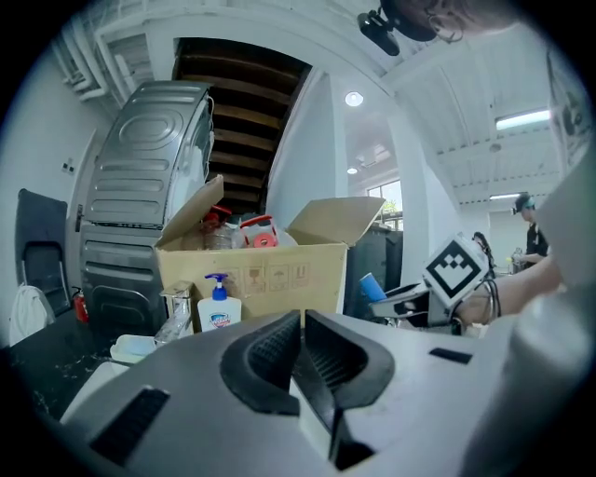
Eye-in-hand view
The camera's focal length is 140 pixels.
Between pixel (250,261) and pixel (211,158), the greater distance from the camera belongs to pixel (211,158).
Pixel (333,134) lies at roughly 76.5 centimeters from the camera.
Relative to the camera, pixel (181,252) sits at a depth of 26.0 centimeters.
Measured from the camera, pixel (203,174) is 76.6 centimeters away.
Relative to the camera, pixel (318,115) sits at a depth of 93.8 centimeters.
Pixel (418,156) is at a depth of 93.8 centimeters.
